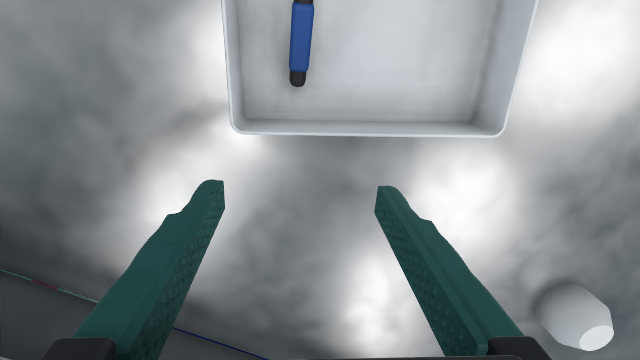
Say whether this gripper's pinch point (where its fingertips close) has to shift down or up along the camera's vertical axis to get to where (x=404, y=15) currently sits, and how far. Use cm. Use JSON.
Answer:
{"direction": "up", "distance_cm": 14.6}

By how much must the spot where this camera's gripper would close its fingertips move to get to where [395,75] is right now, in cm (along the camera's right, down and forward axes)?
(7.7, -10.2, 10.8)

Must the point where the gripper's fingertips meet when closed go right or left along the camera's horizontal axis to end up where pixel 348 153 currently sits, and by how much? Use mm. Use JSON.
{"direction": "right", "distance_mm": 38}

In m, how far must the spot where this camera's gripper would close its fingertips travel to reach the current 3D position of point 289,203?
0.154

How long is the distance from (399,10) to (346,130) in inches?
4.30

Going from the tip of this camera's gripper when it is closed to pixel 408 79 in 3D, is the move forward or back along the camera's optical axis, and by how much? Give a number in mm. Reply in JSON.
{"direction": "forward", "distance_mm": 110}

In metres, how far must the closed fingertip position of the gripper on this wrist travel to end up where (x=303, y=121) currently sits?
0.127

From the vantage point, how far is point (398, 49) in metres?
0.268

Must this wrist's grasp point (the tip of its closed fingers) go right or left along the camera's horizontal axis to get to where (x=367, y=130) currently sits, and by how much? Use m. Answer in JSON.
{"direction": "right", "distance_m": 0.048}

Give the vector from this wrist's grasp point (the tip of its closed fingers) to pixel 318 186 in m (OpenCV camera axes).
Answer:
(0.008, -0.003, 0.147)

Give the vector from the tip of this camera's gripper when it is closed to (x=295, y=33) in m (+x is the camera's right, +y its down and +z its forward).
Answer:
(-0.008, -0.117, 0.060)

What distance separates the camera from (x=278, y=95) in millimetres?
275

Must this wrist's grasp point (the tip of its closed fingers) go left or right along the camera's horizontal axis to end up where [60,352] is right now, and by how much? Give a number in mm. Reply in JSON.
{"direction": "left", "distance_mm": 43}

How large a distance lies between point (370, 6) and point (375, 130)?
0.101 m

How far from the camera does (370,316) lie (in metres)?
0.387

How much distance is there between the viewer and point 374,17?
0.844ft

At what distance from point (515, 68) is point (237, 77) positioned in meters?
0.216

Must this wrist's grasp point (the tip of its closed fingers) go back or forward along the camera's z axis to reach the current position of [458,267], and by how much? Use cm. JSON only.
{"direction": "back", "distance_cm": 6.3}

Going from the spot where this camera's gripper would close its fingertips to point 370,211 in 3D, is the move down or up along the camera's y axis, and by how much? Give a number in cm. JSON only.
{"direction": "down", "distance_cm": 2.4}

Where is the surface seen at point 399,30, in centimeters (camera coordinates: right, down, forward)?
(6.7, -12.6, 26.2)
